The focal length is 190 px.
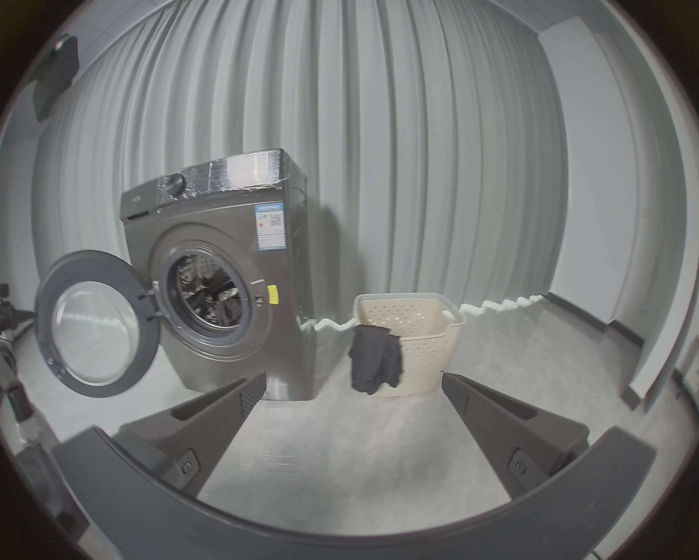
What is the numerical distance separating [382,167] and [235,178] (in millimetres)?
754

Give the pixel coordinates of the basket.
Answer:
[415, 328]

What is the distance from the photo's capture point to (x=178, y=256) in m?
0.424

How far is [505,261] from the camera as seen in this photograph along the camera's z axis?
1.183m

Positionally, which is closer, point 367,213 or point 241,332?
point 241,332

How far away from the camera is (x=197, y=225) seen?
0.406 m

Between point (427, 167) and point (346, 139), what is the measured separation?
47.0cm

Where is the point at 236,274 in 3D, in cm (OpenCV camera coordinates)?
(-30.9, -1.3, 46.7)

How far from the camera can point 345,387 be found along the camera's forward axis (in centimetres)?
75.0

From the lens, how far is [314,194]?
3.030ft

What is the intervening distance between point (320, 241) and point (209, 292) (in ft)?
2.097

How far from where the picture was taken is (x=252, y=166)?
14.51 inches

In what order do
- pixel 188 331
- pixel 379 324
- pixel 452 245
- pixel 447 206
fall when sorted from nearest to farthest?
1. pixel 188 331
2. pixel 379 324
3. pixel 447 206
4. pixel 452 245

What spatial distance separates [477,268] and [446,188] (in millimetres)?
607

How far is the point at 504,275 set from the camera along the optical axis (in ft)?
4.018

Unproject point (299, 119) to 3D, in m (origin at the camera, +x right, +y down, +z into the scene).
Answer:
(-0.249, -0.770, 0.728)

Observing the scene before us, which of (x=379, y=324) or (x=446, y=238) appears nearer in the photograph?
(x=379, y=324)

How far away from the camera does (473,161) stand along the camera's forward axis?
35.51 inches
